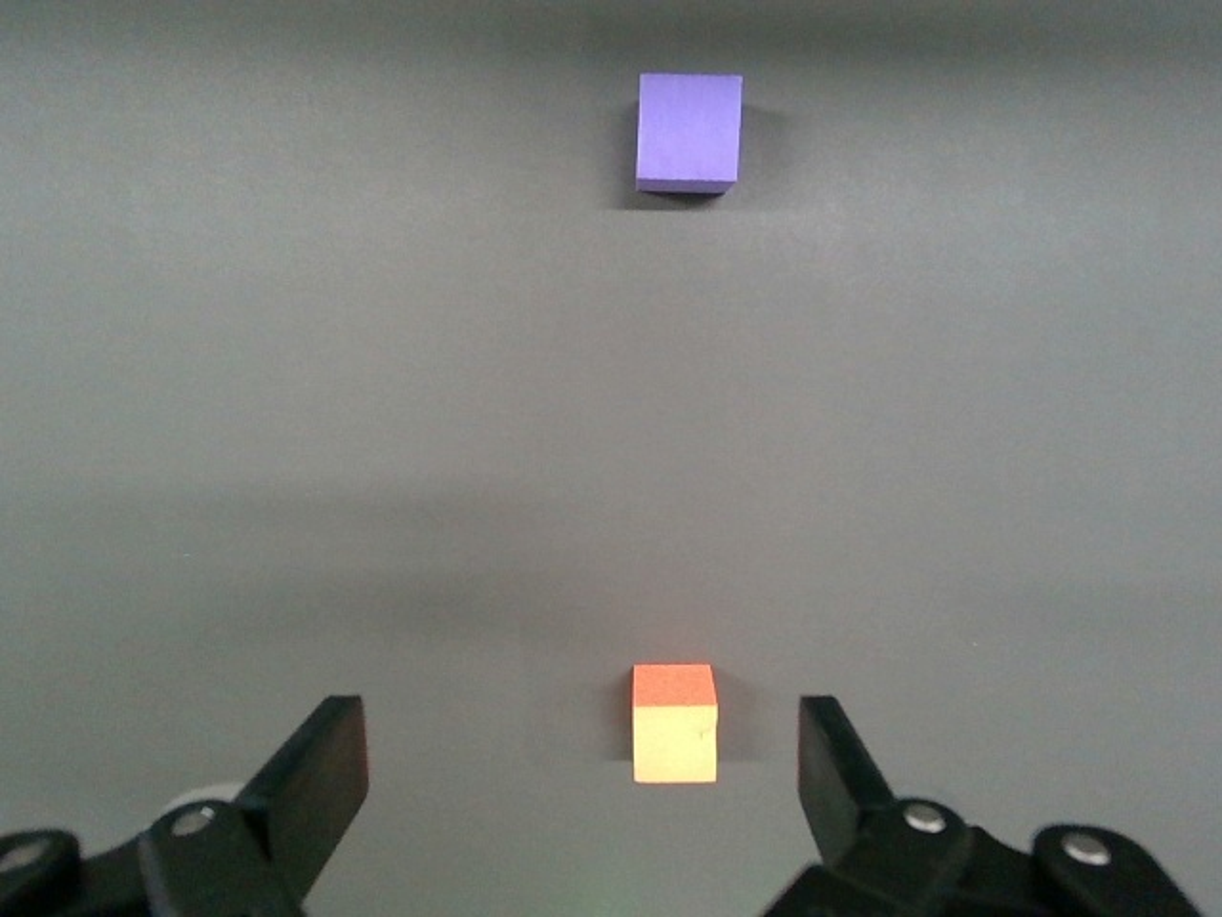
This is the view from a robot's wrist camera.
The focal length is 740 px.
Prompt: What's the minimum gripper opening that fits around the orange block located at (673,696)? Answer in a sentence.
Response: For the orange block located at (673,696), the width is 60 millimetres.

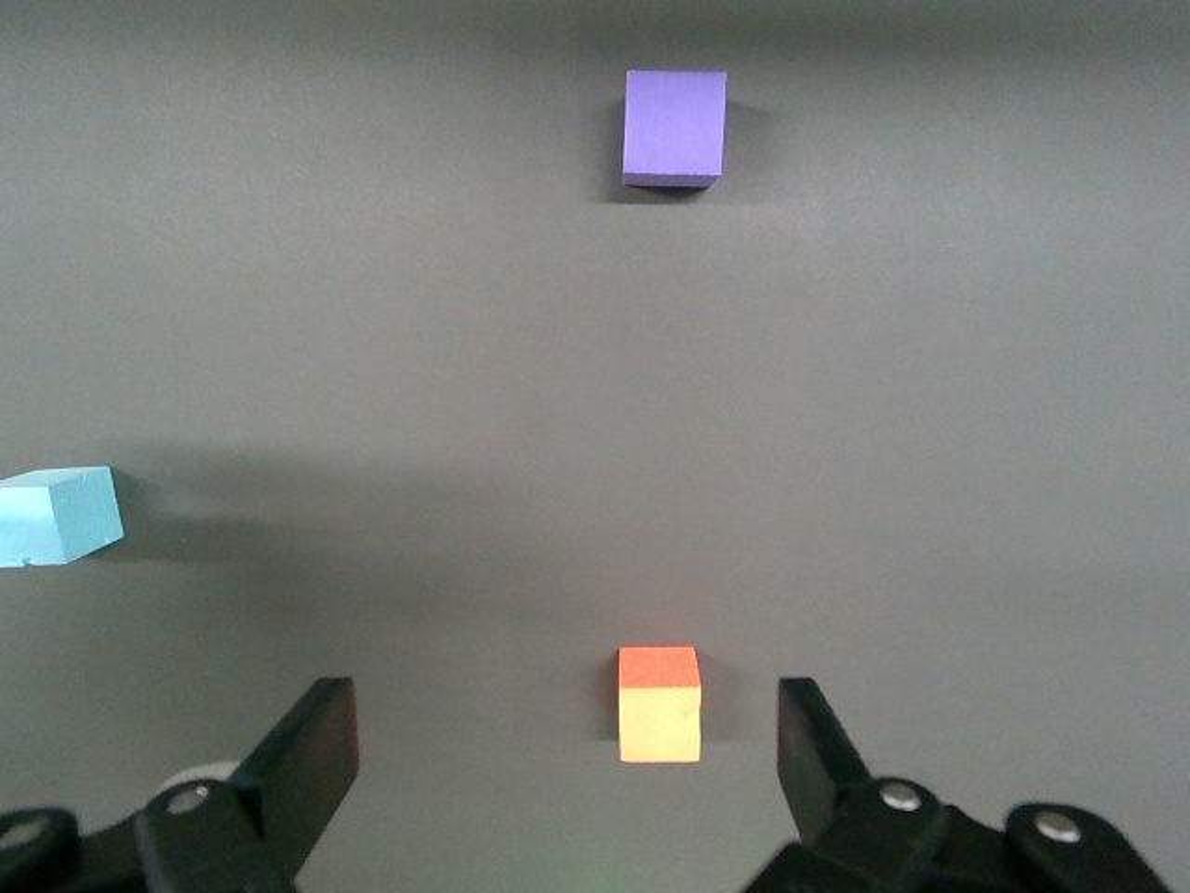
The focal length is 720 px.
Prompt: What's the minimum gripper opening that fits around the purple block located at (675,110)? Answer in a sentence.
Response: For the purple block located at (675,110), the width is 61 millimetres.

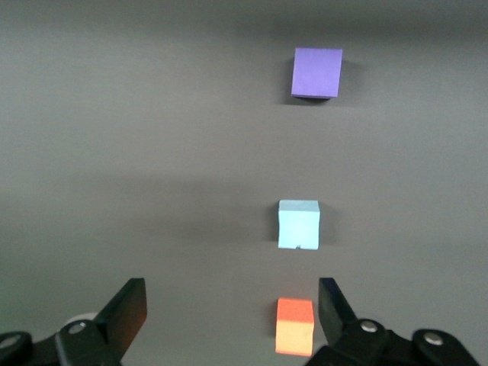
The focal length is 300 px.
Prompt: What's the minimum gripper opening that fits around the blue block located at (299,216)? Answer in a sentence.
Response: For the blue block located at (299,216), the width is 59 millimetres.

